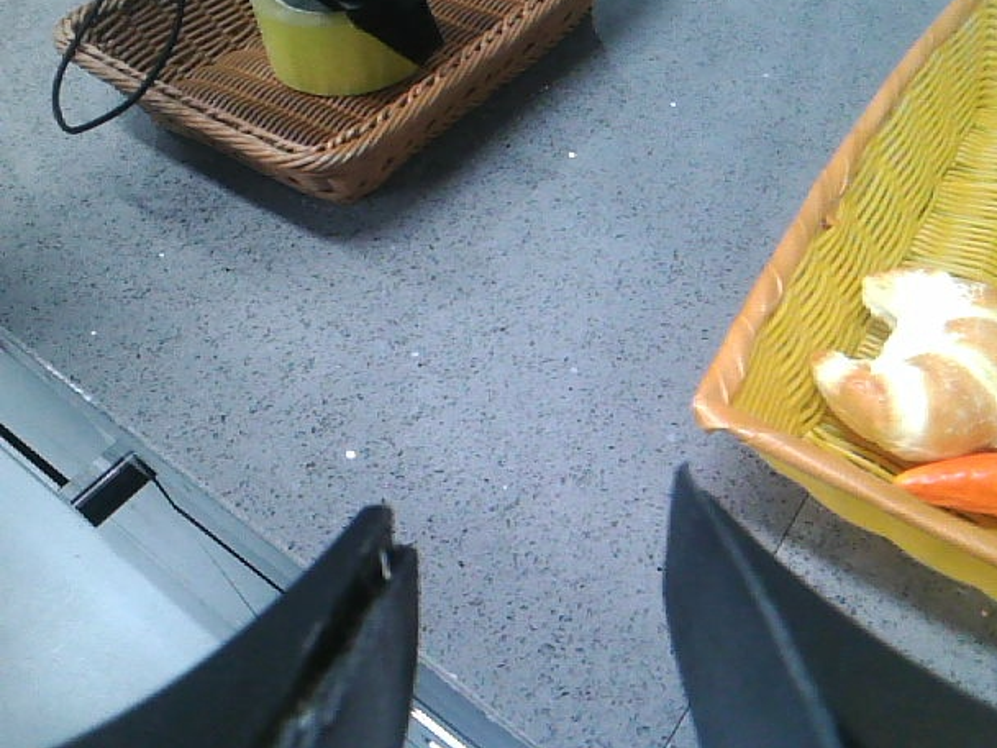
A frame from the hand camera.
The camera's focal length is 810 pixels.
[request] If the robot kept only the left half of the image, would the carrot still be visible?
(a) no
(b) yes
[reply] a
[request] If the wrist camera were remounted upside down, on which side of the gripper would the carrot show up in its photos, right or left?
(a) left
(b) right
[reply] a
